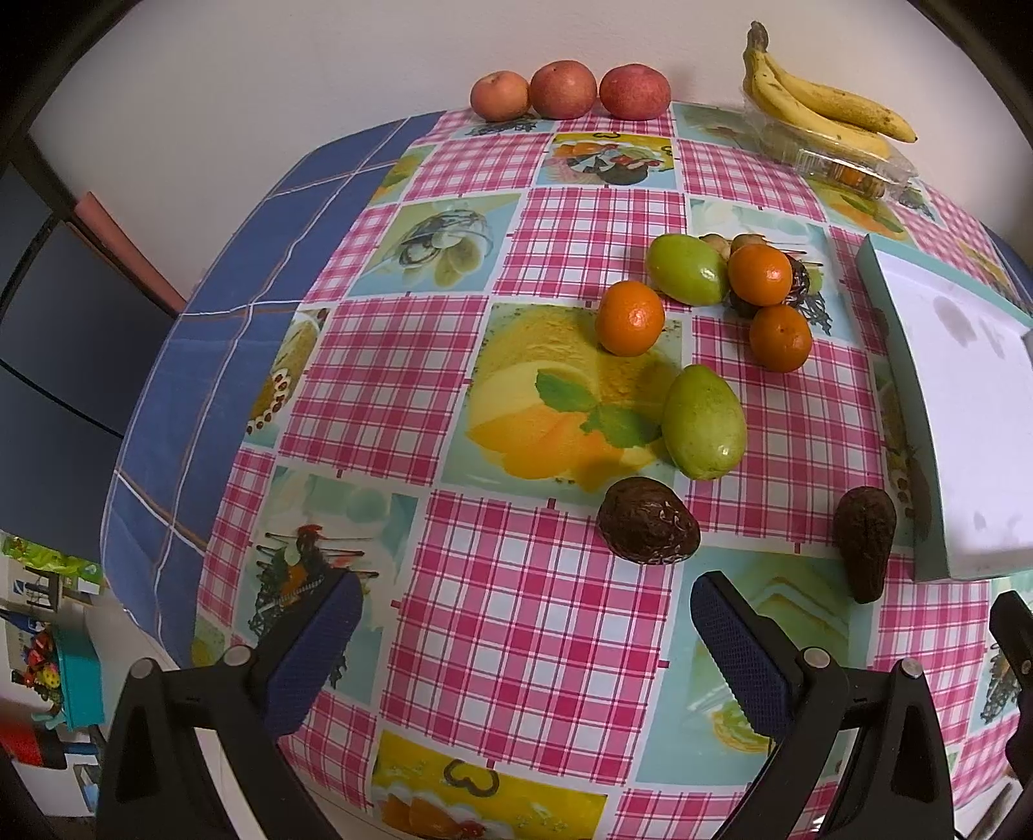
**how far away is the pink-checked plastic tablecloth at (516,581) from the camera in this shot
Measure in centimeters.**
17.7 centimeters

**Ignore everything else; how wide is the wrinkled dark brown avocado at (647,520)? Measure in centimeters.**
3.5 centimeters

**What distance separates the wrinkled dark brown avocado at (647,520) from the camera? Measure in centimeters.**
14.7 centimeters

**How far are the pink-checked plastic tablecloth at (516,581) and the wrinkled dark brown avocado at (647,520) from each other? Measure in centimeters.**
6.8 centimeters

